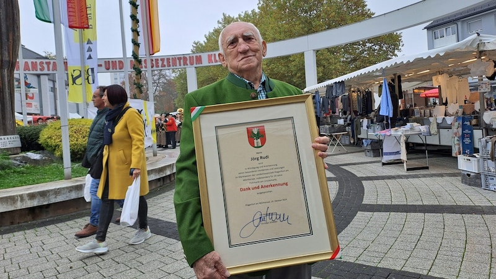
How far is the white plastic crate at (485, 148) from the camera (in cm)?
554.3
